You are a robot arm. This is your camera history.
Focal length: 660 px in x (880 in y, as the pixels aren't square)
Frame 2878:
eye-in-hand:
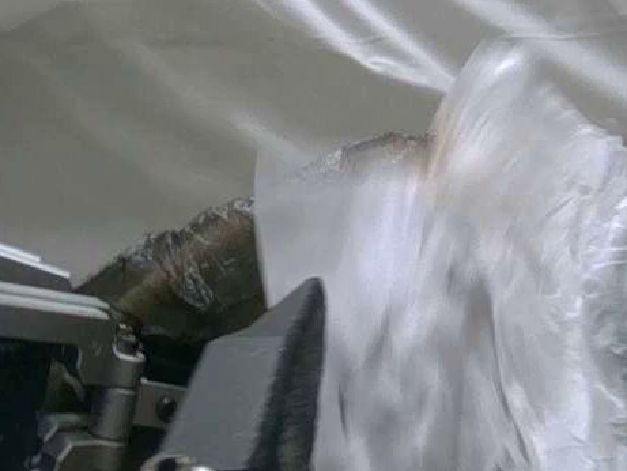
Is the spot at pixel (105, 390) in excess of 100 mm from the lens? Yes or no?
Yes
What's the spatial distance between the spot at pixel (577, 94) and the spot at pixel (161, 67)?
256 mm
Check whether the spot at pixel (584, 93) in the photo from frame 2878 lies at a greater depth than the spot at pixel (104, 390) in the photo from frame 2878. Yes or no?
Yes
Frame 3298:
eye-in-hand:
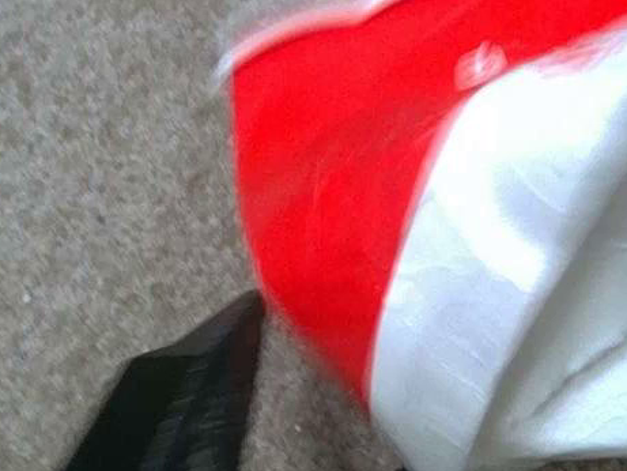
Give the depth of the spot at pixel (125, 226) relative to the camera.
191 mm
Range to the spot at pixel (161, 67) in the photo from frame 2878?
429 mm
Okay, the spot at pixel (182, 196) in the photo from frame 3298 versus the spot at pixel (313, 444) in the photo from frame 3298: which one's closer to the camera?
The spot at pixel (313, 444) in the photo from frame 3298
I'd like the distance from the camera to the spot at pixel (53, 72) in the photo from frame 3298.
224 mm
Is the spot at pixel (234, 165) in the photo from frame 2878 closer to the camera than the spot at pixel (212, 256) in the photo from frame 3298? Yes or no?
No
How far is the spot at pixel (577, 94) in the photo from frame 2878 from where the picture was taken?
393 mm
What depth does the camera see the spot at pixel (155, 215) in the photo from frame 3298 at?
190 mm
